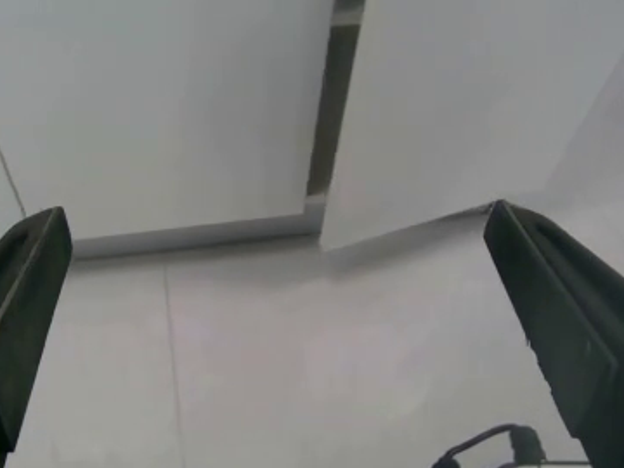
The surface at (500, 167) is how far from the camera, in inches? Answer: 34.5 in
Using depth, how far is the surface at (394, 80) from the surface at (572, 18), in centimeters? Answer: 21.2 cm
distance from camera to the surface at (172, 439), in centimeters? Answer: 70.7 cm
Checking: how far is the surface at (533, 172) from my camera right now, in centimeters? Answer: 90.9 cm
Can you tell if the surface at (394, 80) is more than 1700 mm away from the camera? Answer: Nope
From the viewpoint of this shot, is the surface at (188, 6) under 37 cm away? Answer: Nope
